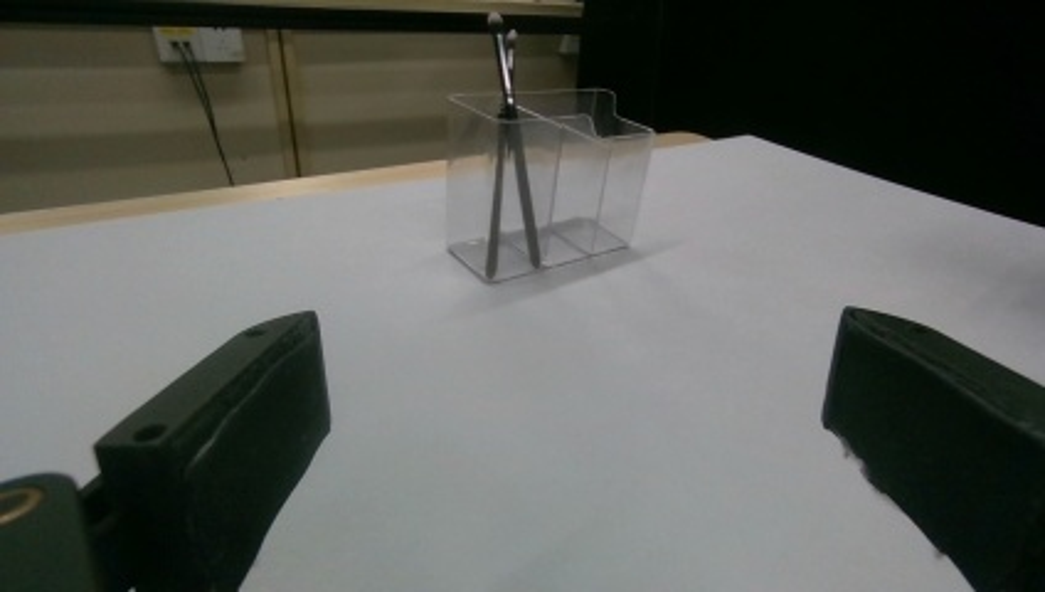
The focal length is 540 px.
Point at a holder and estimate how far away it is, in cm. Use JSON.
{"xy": [550, 178], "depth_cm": 31.5}
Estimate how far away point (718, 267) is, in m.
0.383
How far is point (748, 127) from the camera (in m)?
1.288
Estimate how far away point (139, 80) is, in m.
1.149
